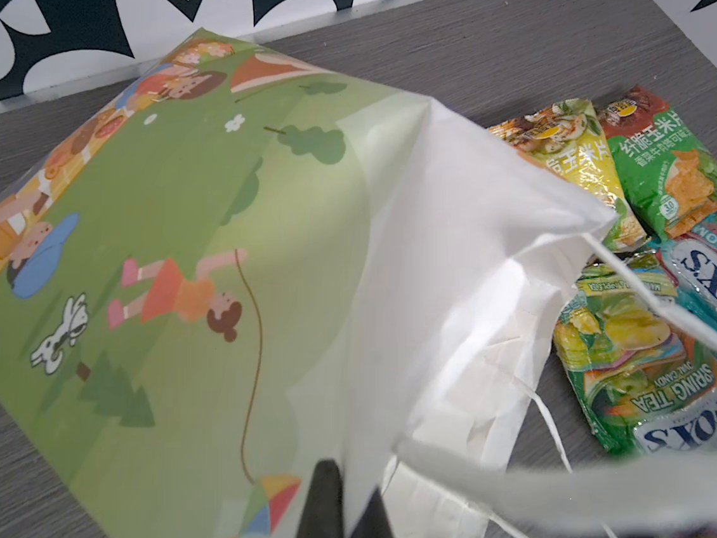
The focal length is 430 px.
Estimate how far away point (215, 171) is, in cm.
14.7
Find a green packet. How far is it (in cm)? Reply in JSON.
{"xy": [655, 392], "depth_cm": 30.2}
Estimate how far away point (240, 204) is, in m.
0.136
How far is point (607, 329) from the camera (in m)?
0.323
